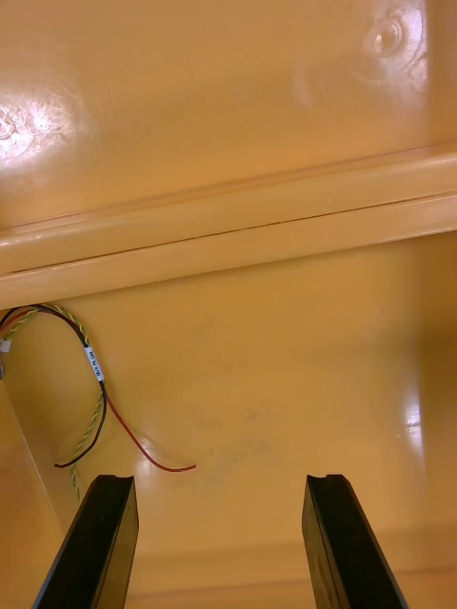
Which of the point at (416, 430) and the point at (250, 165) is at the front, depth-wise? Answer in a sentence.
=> The point at (250, 165) is closest.
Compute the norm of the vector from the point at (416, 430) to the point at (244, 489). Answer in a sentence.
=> My estimate is 5.0 in.
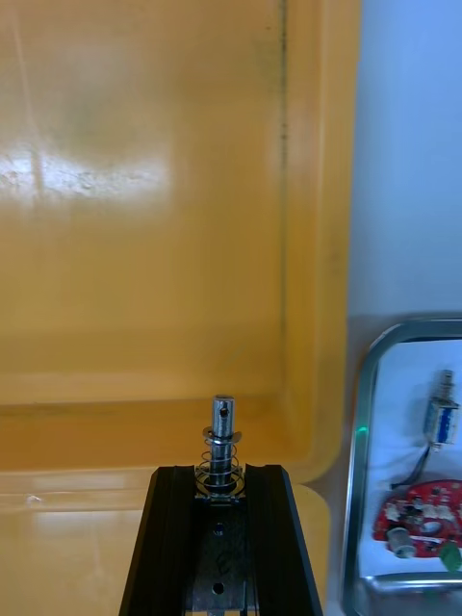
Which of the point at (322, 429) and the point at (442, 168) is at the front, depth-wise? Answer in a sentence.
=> The point at (322, 429) is closest.
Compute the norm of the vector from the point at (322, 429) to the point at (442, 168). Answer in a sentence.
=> My estimate is 6.9 in.
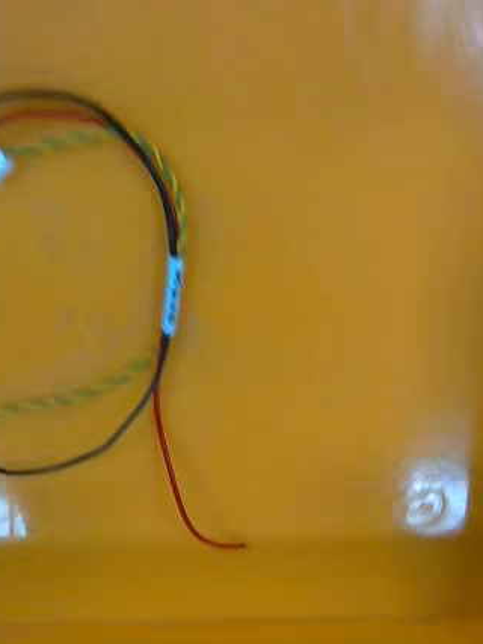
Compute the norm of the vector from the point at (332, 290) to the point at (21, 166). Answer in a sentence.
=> My estimate is 4.0 in.
